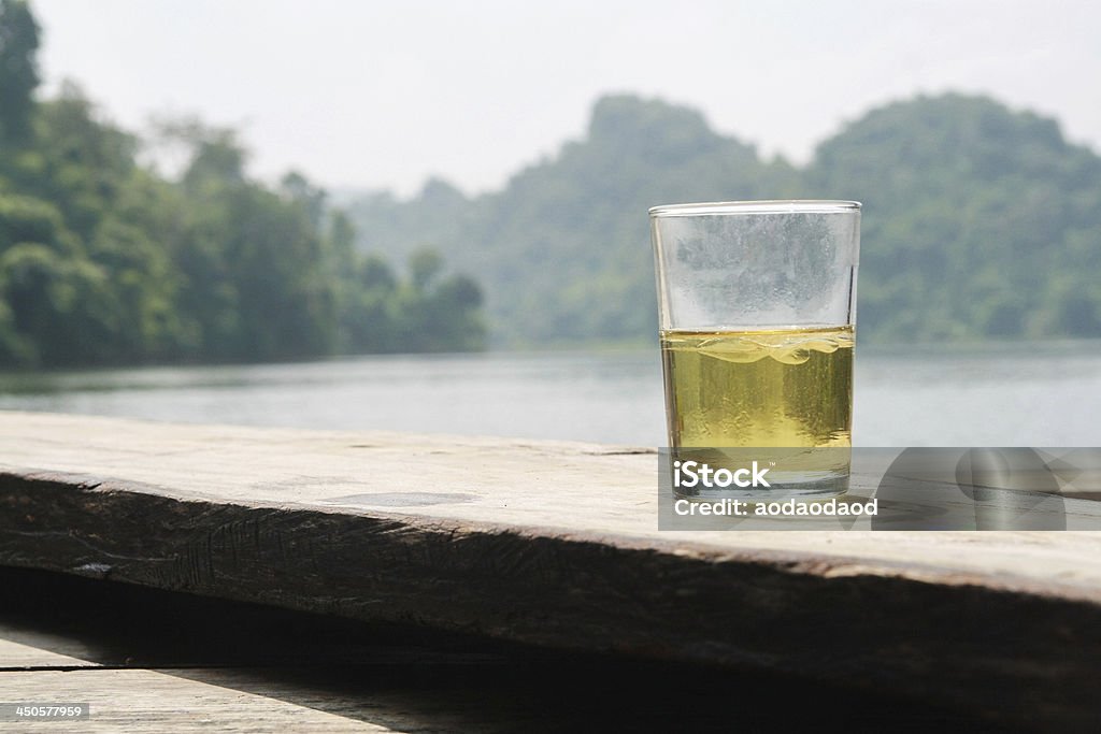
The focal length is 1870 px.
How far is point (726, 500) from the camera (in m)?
0.700
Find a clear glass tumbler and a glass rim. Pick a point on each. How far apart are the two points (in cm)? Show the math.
Clear glass tumbler: at (760, 341), depth ≈ 69.9 cm
Glass rim: at (758, 209), depth ≈ 70.0 cm
Difference in the image plane ≈ 5.0 cm
Depth difference = 70.0 - 69.9 = 0.1 cm
Distance = √(difference in the image plane² + depth difference²) = √(5.0² + 0.1²) = 5.0 cm
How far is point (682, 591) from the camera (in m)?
0.621
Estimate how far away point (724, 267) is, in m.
0.705
